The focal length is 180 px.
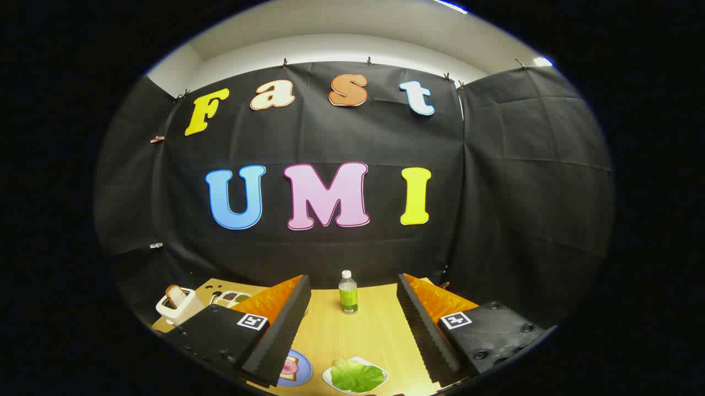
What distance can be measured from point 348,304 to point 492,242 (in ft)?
2.427

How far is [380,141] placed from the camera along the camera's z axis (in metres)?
0.772

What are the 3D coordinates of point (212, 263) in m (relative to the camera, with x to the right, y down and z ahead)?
(-0.778, 0.362, 0.690)

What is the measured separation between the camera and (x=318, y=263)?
2.492 ft

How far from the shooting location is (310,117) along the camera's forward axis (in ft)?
2.333

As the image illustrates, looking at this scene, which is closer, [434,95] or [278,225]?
[278,225]

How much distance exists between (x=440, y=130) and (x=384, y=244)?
0.749 meters

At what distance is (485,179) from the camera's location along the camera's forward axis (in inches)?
29.71

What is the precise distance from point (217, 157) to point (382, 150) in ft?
2.615

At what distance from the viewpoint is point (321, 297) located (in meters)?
0.665

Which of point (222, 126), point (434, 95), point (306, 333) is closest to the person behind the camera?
point (306, 333)

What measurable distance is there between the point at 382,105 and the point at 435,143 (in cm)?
35.1

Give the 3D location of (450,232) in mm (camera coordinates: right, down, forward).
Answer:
(499, 169, 865)

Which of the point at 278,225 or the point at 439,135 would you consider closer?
the point at 278,225

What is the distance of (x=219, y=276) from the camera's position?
2.296ft

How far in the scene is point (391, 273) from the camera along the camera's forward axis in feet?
2.684

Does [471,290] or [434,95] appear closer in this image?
[471,290]

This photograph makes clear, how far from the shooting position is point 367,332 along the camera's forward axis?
43.9 centimetres

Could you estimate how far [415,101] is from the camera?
815mm

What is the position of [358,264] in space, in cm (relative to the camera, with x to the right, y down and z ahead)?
(0.7, 31.0, 78.7)

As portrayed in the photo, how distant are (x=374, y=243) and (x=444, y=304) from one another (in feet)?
2.358

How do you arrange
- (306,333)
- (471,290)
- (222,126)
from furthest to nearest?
(471,290)
(222,126)
(306,333)

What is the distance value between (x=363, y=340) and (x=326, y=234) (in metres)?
0.509
